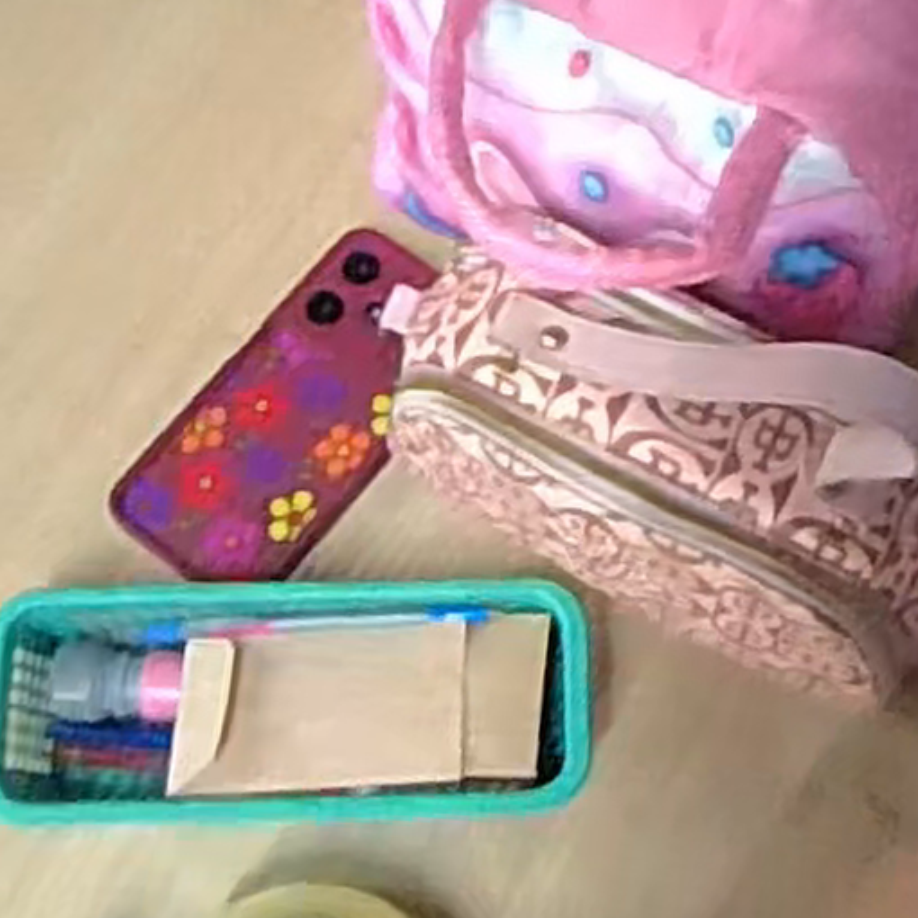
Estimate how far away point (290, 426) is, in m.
0.600
